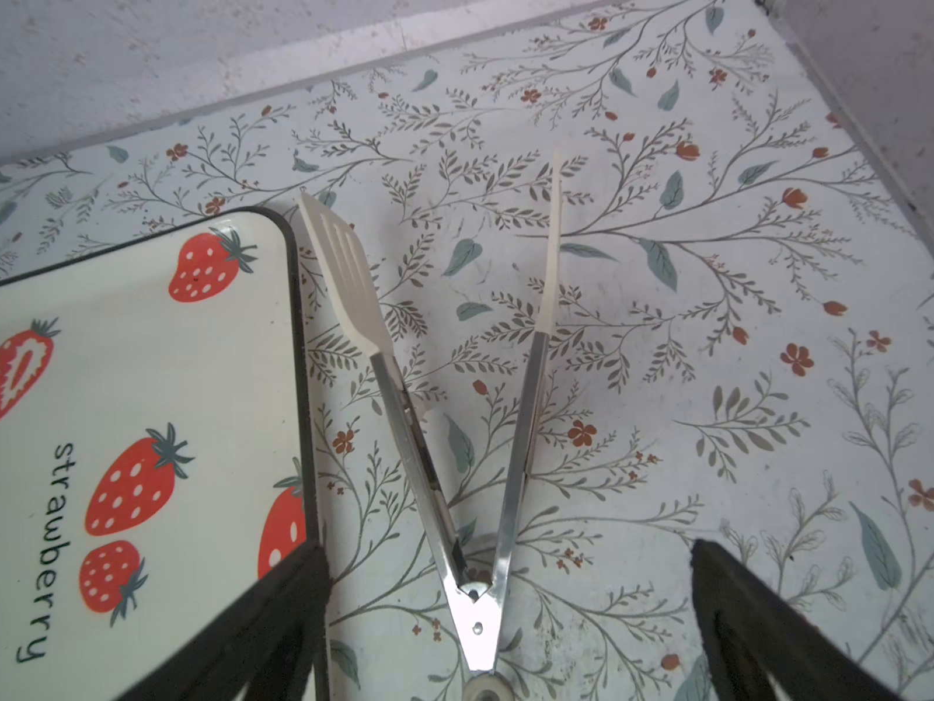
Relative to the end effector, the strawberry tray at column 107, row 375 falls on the left.
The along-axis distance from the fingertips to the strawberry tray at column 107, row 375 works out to 16.1cm.
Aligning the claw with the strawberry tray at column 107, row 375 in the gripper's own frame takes 26.3cm to the left and 4.7cm down.
